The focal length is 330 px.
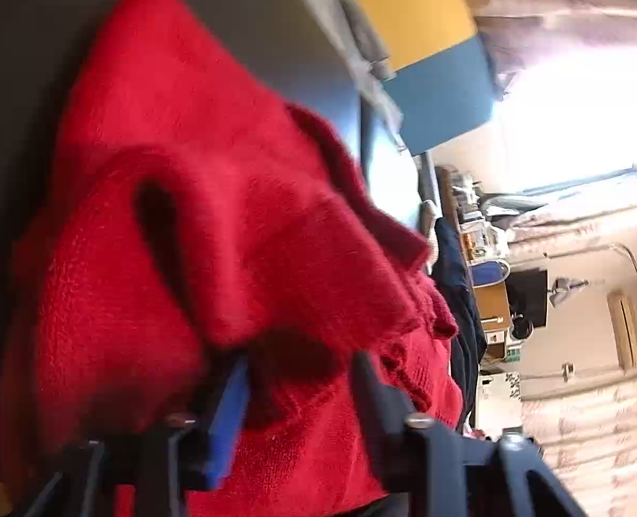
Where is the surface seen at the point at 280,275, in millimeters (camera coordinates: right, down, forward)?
(-15, 7, 128)

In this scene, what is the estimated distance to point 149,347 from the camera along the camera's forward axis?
0.09 m

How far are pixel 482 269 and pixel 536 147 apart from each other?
891mm

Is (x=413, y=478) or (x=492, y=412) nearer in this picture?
(x=413, y=478)

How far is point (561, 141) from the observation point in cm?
133.4

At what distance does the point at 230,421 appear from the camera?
82 millimetres

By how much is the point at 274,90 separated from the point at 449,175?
1.58 m

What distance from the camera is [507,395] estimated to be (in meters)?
2.48

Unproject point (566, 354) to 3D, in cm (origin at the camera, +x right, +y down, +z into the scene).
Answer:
(250.9, 93.6, 243.4)

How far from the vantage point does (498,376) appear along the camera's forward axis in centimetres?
266.1

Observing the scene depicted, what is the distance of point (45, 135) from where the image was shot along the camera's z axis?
0.284 feet

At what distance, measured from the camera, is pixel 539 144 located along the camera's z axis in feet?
4.56

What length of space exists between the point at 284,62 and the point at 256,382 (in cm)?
28.5

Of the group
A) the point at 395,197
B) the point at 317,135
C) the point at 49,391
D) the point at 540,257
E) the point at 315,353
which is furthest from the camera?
the point at 540,257

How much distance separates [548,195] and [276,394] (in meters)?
2.16

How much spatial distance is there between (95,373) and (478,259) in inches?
79.52

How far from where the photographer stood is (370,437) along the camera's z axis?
0.267 ft

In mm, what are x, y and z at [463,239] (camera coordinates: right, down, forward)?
(782, -105, 1615)

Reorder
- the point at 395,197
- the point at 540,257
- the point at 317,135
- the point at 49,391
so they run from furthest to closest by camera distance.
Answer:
the point at 540,257
the point at 395,197
the point at 317,135
the point at 49,391

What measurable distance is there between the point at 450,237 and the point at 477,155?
3.723 feet

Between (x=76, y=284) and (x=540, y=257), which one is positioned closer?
(x=76, y=284)

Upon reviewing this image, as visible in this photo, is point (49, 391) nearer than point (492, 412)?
Yes

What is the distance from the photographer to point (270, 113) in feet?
0.64
